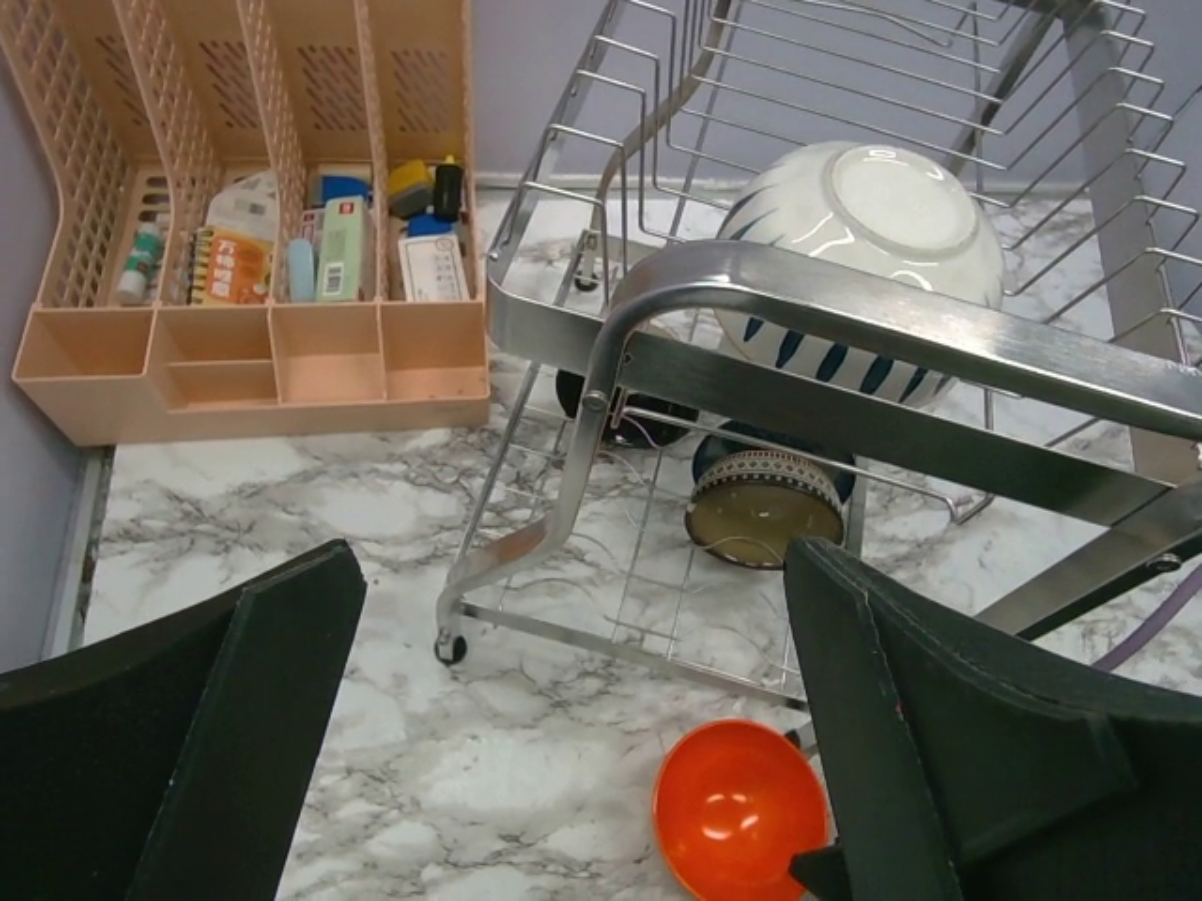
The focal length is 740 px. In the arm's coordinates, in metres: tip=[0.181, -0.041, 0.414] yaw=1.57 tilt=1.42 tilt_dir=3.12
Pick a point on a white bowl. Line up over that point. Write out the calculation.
White bowl: pixel (870, 207)
Going straight down, the gripper lands at: (515, 795)
Offset right in the picture: about 0.098 m
Offset up in the picture: about 0.136 m
Picture right, in the arm's axes = (cos(yaw), sin(yaw)) = (cos(1.57), sin(1.57)) = (0.001, 1.000)
Picture up, in the arm's axes = (-sin(yaw), cos(yaw)) = (-1.000, 0.001)
Move = offset right * picture right + offset up * picture up = 0.098 * (0.001, 1.000) + 0.136 * (-1.000, 0.001) = (-0.136, 0.098) m
Target = tip + move = (0.181, -0.041) + (-0.136, 0.098) = (0.045, 0.057) m
Distance to move = sqrt((-0.136)^2 + 0.098^2) = 0.168 m
Lined up before moving (within 0.02 m)? 0.168 >= 0.02, so no
